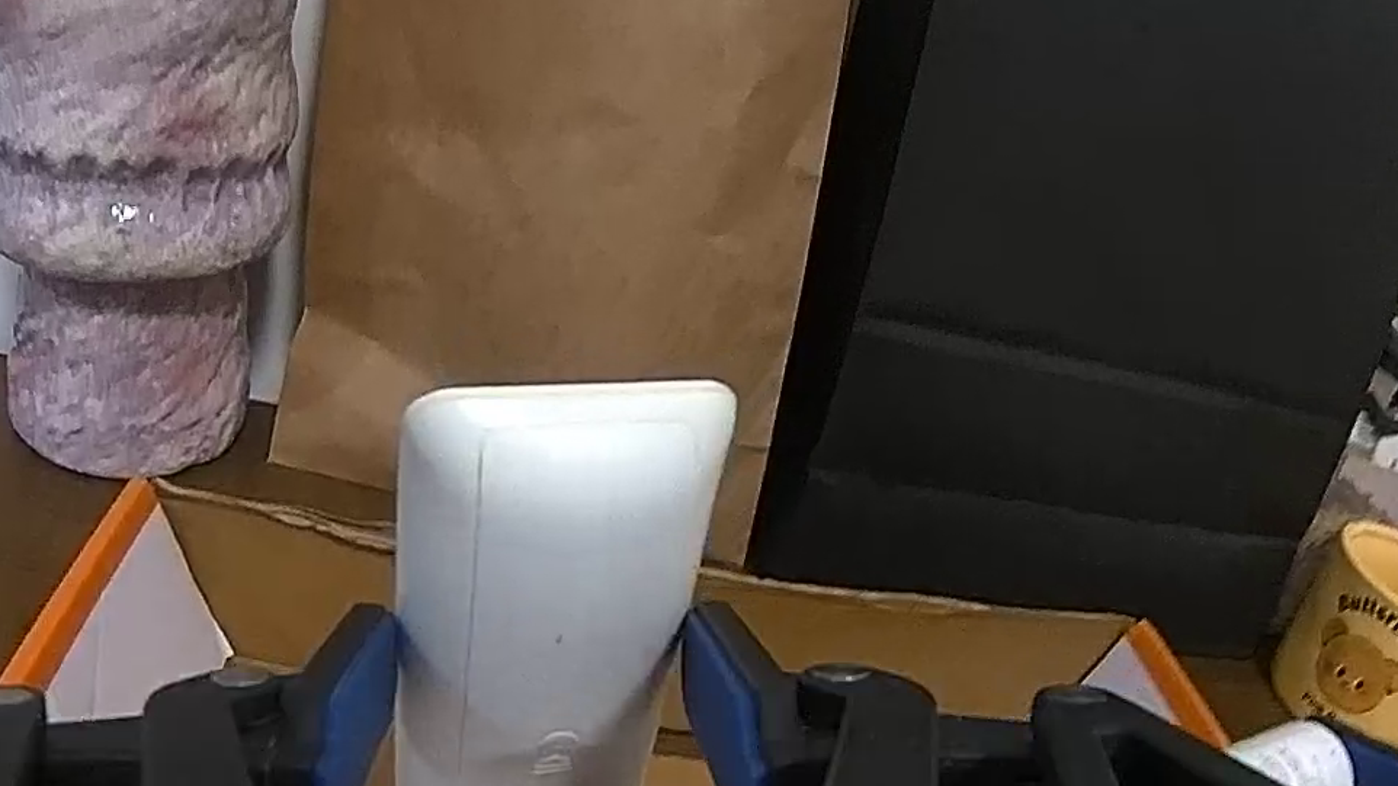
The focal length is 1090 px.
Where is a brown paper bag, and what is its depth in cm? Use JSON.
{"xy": [577, 70], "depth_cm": 40.3}
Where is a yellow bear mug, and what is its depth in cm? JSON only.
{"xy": [1392, 621], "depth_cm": 34.6}
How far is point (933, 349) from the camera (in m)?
0.38
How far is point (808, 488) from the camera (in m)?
0.41
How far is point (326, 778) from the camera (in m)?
0.10
